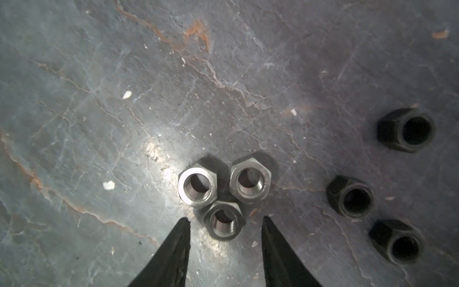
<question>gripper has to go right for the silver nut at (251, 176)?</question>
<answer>Yes</answer>
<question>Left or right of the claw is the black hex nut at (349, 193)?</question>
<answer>right</answer>
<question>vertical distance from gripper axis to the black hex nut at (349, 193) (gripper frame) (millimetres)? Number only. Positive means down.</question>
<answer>-16</answer>
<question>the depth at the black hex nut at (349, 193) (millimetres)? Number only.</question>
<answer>98</answer>
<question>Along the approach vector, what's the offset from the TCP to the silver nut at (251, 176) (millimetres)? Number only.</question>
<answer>22</answer>
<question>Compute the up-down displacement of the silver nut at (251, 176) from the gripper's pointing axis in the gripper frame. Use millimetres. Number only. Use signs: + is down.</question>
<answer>-20</answer>
